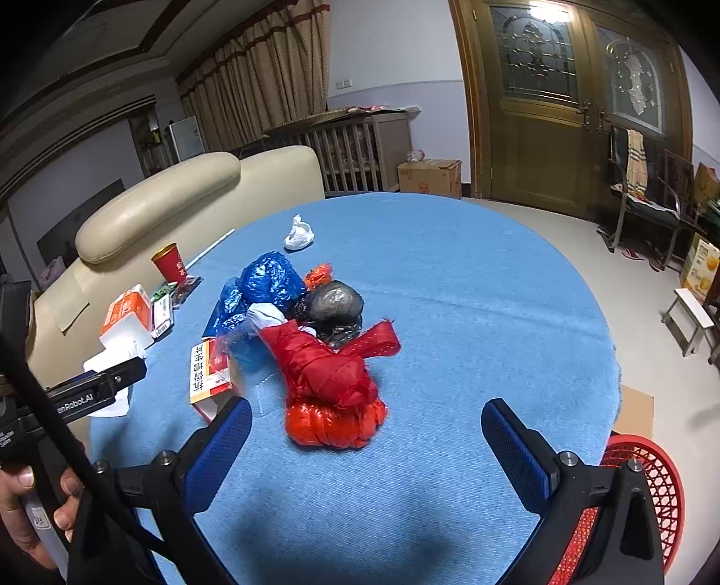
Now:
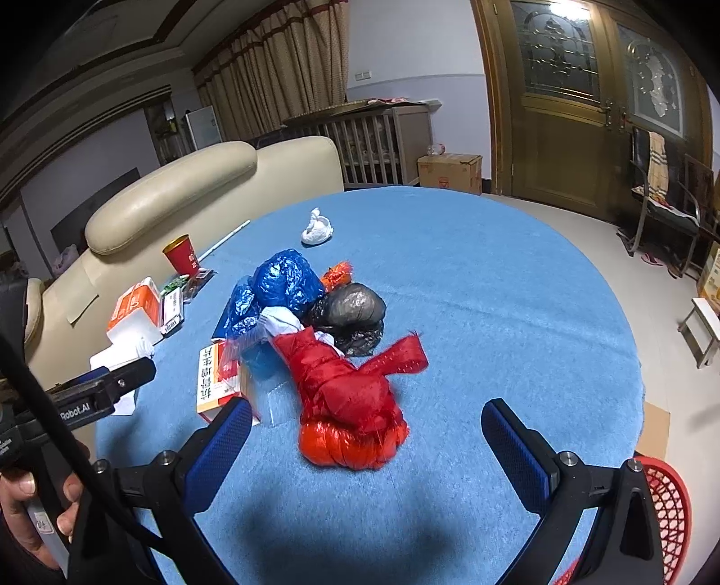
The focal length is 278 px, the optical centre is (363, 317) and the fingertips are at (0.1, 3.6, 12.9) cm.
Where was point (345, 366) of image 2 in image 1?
[325, 350]
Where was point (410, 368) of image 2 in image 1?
[385, 352]
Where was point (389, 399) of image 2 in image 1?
[365, 376]
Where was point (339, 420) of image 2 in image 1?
[321, 398]
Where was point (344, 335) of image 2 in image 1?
[325, 329]
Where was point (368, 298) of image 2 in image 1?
[346, 293]
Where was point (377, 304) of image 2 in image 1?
[355, 300]
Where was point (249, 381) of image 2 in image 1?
[239, 374]
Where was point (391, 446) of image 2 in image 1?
[371, 423]
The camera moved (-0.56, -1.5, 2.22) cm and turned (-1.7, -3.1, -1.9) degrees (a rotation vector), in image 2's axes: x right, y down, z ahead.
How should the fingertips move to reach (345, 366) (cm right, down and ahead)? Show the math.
Match in image 1: (325, 350)
Lens distortion: small
With the camera's turn undone = (325, 350) rotated by (1.7, 3.1, 1.9) degrees = (339, 340)
Shift in y = 340 - 366 = -26 px
Pixels from centre = 340 - 317 = 23 px
Depth = (focal length * move down - pixels from centre * move ahead) / shift = (278 * (-1.5) - 23 * 2.22) / (-26) = (-417 - 51.06) / (-26) = -468.06 / (-26) = 18.0 cm
Right of the camera = (x - centre x) * depth / focal length = (345 - 363) * 18.0 / 278 = -1.2 cm
Down from the camera = (y - centre y) * depth / focal length = (366 - 317) * 18.0 / 278 = 3.2 cm
From the fingertips = (right, down, depth) - fingertips = (-1.2, 3.2, 18.0) - (0.1, 3.6, 12.9) = (-1.3, -0.4, 5.1) cm
If I closed now, would that point be between the fingertips? no
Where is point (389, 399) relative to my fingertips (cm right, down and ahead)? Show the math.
Match in image 1: (365, 376)
Lens distortion: small
With the camera's turn undone = (365, 376) rotated by (1.7, 3.1, 1.9) degrees = (378, 368)
Shift in y = 368 - 399 = -31 px
Pixels from centre = 368 - 317 = 51 px
Depth = (focal length * move down - pixels from centre * move ahead) / shift = (278 * (-1.5) - 51 * 2.22) / (-31) = (-417 - 113.22) / (-31) = -530.22 / (-31) = 17.1 cm
Right of the camera ~ 1.6 cm
Down from the camera ~ 5.2 cm
From the fingertips = (right, down, depth) - fingertips = (1.6, 5.2, 17.1) - (0.1, 3.6, 12.9) = (1.5, 1.6, 4.2) cm
If I closed now, would that point be between the fingertips? no
